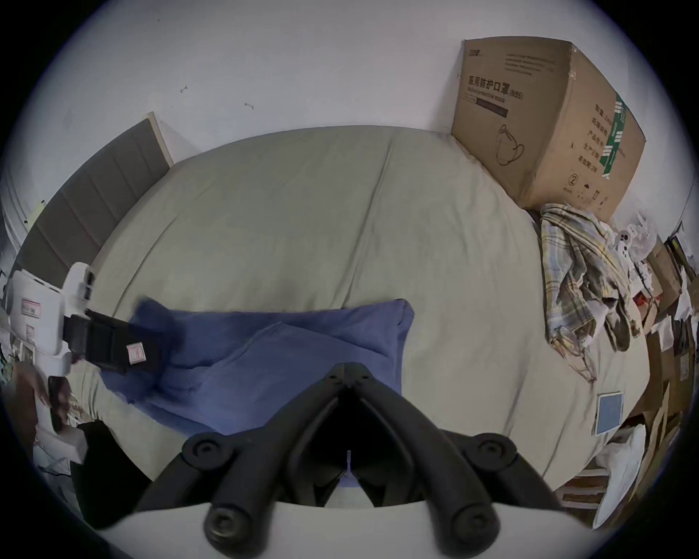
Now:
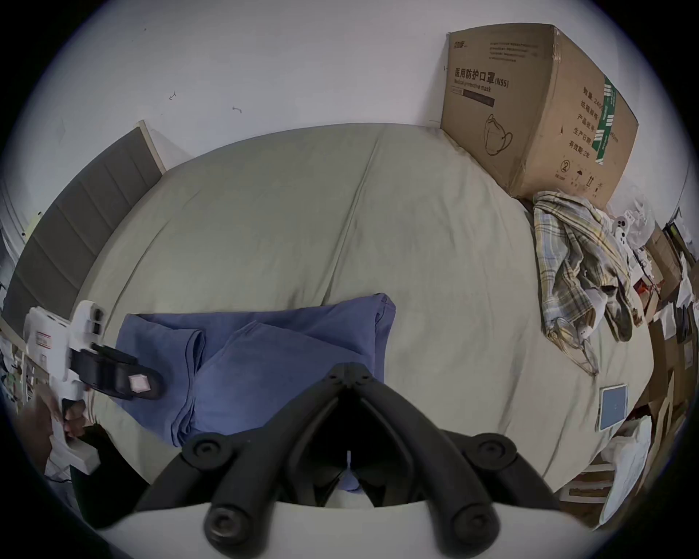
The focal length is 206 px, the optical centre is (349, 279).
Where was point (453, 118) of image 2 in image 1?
[464, 125]
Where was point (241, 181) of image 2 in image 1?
[253, 178]
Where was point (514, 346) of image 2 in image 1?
[520, 352]
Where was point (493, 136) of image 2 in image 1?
[505, 147]
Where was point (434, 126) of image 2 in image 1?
[445, 132]
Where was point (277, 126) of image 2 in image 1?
[289, 124]
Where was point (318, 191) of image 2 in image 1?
[334, 193]
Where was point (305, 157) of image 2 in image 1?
[319, 158]
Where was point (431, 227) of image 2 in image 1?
[445, 235]
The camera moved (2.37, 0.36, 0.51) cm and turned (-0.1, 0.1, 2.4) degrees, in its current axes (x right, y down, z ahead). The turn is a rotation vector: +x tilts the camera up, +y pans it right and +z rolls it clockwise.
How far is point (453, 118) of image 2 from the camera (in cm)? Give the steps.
Same point in image 1: (464, 125)
Lens distortion: too large to triangulate
Estimated depth ≈ 60.4 cm
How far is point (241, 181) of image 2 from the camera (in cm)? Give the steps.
Same point in image 1: (253, 178)
Lens distortion: too large to triangulate
Estimated depth ≈ 46.7 cm
